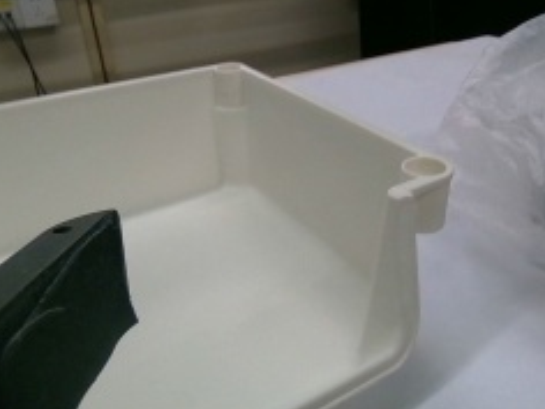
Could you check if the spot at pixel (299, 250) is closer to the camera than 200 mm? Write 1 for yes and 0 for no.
0

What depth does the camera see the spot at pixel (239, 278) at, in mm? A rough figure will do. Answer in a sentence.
The camera is 262 mm from the spot at pixel (239, 278).

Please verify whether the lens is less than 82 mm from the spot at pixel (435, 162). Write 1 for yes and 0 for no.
0

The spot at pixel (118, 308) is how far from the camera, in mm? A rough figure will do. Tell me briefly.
About 88 mm.

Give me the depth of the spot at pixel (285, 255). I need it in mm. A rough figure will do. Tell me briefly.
275 mm or so.

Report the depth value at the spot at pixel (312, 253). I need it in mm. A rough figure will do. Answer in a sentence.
The spot at pixel (312, 253) sits about 275 mm away.

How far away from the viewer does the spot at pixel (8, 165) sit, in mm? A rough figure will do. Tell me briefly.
Estimated at 280 mm.

